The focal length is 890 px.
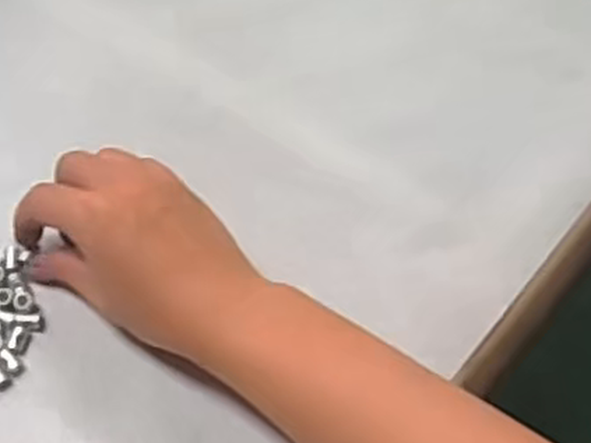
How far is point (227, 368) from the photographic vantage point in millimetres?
370

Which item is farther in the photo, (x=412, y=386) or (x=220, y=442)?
(x=220, y=442)

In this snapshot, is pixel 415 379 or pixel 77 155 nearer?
pixel 415 379

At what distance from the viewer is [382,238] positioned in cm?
45.9

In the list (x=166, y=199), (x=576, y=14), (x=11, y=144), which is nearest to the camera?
(x=166, y=199)

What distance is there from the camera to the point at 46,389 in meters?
0.42

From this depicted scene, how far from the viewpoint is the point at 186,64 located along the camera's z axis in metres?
0.49

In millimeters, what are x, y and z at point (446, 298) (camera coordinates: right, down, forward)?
(75, 38, 443)

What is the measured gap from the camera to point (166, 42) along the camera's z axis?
494 mm

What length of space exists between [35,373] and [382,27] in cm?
26.7

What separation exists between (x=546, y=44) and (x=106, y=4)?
9.71 inches

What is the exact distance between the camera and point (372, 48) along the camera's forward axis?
504 millimetres

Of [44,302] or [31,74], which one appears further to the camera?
[31,74]

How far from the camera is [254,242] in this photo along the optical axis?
1.476ft

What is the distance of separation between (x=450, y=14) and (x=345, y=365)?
0.24 meters

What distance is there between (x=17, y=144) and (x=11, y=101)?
2.6 centimetres

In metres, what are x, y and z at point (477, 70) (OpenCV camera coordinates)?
(0.101, -0.083, 0.498)

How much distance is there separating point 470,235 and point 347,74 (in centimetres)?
11.4

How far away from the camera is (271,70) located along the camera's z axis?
0.50 meters

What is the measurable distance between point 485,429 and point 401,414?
0.03 metres

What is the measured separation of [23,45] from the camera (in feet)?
1.58

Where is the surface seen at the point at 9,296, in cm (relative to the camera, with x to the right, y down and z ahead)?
(-13.8, 3.6, 42.5)

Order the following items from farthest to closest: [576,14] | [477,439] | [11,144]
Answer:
[576,14]
[11,144]
[477,439]
